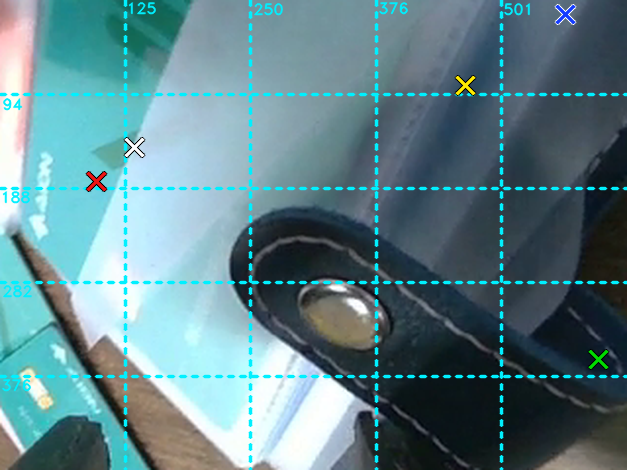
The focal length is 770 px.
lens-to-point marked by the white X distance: 11 cm.
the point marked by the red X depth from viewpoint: 11 cm.
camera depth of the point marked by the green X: 8 cm.
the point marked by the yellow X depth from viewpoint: 8 cm.
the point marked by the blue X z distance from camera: 7 cm.
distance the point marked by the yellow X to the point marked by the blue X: 1 cm.
